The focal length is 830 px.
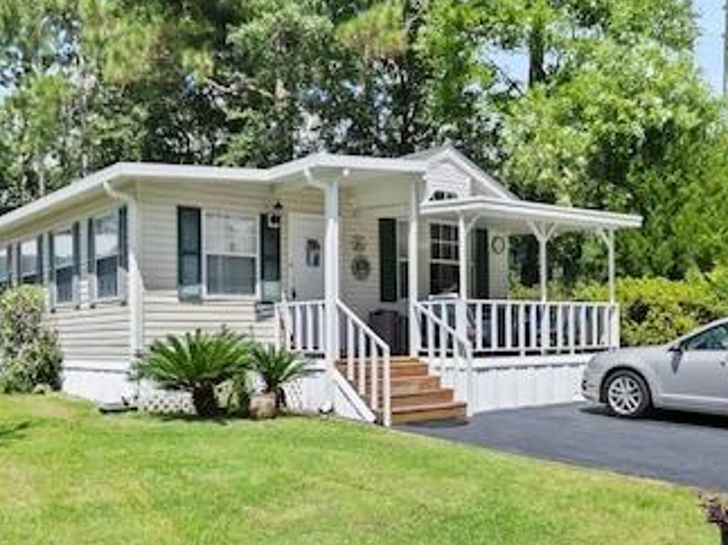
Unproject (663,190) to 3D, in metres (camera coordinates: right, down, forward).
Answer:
(6.78, -1.83, 19.17)

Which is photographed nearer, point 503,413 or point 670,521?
point 670,521

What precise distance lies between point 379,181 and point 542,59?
422 inches

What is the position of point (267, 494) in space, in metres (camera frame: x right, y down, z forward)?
(-0.72, 1.65, 6.08)

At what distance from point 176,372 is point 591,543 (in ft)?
20.3

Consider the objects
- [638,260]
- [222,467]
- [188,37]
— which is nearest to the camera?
[222,467]

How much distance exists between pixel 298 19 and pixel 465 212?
10364 millimetres

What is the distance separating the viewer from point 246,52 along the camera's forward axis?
22508 mm

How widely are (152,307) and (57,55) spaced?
2103 centimetres

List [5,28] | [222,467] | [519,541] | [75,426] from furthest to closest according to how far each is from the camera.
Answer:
[5,28] → [75,426] → [222,467] → [519,541]

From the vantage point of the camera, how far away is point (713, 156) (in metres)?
19.3

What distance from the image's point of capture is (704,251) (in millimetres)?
18685

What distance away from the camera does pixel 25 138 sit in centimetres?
2757

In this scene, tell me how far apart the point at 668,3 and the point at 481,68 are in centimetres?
484

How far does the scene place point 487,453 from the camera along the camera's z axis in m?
7.99

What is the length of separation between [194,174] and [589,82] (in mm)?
11567

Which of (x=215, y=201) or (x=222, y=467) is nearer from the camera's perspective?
(x=222, y=467)

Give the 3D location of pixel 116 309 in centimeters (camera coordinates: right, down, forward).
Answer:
(-363, 56, 1219)

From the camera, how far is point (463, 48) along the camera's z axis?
21514 mm

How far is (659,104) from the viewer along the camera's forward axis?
19.2m

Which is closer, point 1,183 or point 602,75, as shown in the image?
point 602,75

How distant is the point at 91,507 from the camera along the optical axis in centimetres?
573

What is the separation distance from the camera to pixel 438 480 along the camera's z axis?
6.61 meters
